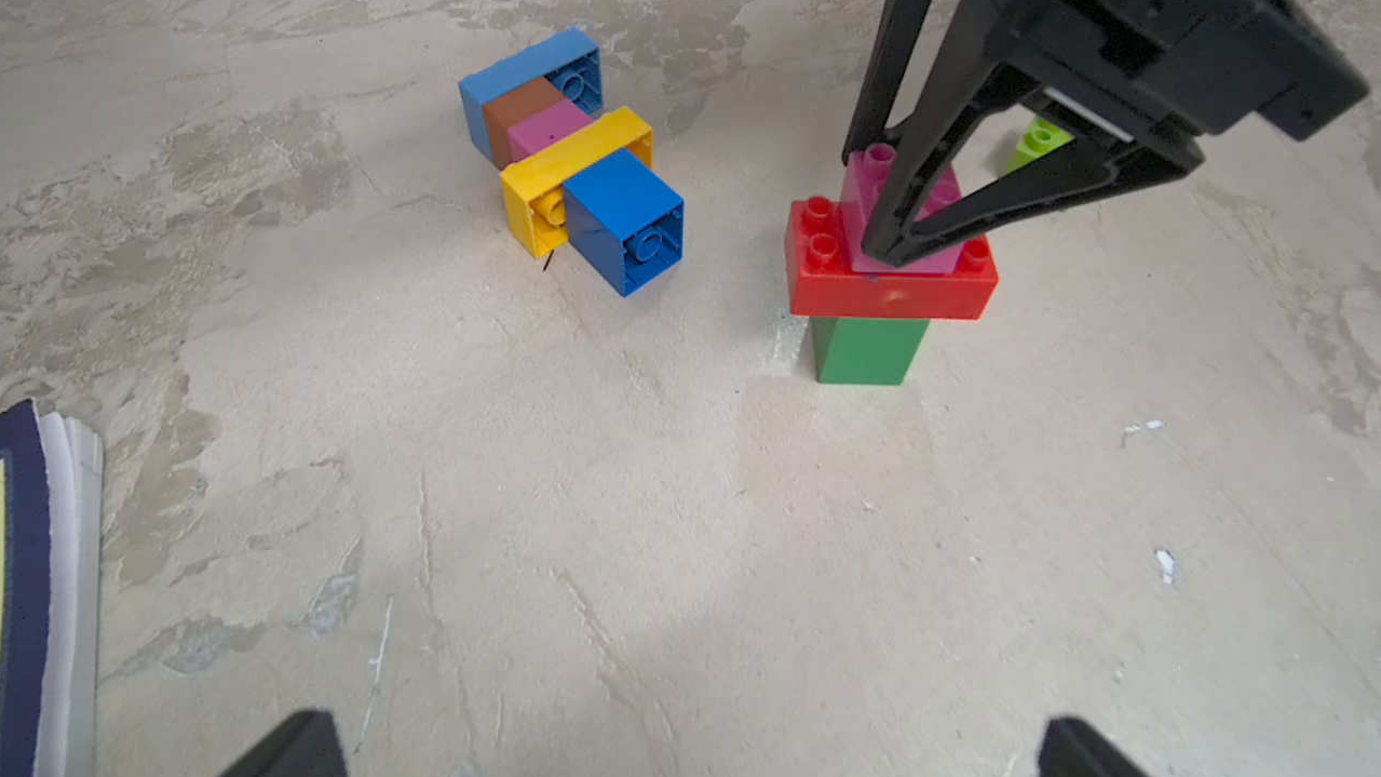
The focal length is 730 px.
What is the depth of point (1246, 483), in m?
0.246
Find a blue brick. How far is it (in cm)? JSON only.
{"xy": [626, 213], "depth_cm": 26.8}
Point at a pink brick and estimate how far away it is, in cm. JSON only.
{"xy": [562, 119], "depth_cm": 29.7}
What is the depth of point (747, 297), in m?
0.283
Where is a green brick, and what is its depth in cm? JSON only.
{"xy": [864, 348], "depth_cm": 25.0}
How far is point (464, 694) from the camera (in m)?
0.204
